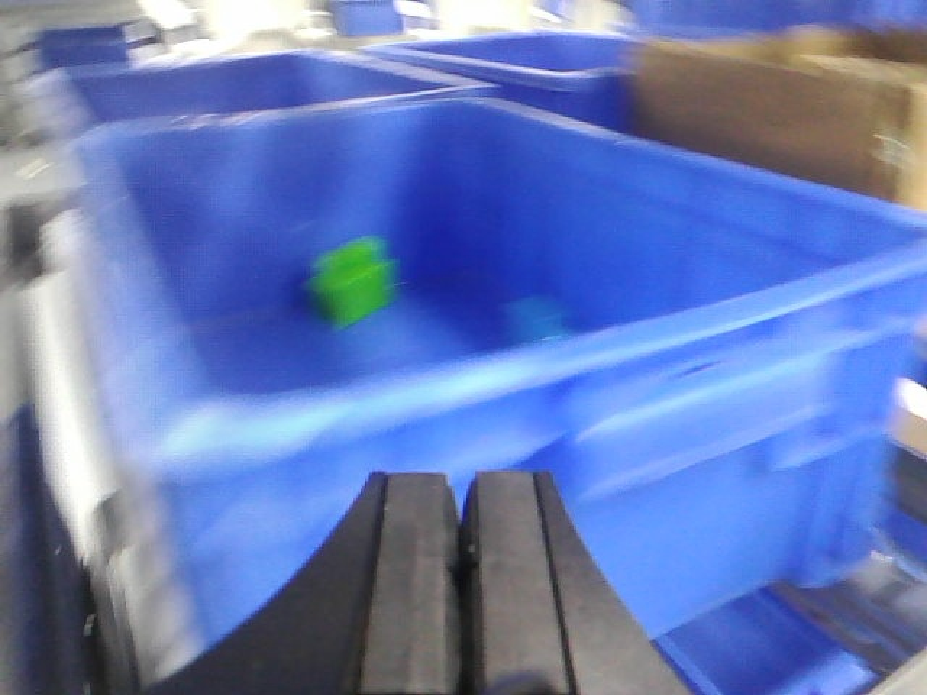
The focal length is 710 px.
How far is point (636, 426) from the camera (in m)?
0.24
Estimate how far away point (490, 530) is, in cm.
9.4
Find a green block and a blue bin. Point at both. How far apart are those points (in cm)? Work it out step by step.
Green block: pixel (352, 280), depth ≈ 56.9 cm
Blue bin: pixel (480, 384), depth ≈ 21.3 cm
Gap in the image plane ≈ 9.7 cm
Depth gap = 56.9 - 21.3 = 35.6 cm
Total distance = sqrt(gap in the image plane^2 + depth gap^2) = sqrt(9.7^2 + 35.6^2) = 36.9 cm
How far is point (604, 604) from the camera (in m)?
0.08
